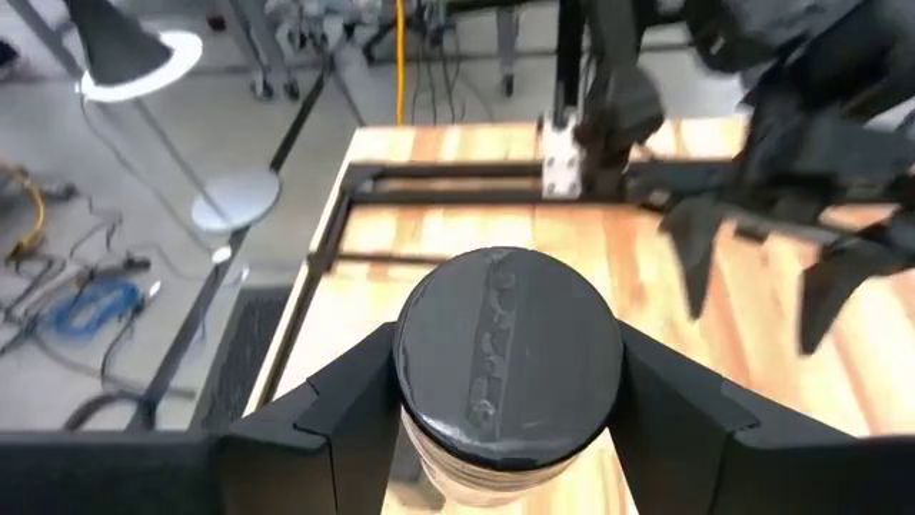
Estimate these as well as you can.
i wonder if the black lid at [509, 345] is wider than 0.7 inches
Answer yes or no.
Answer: yes
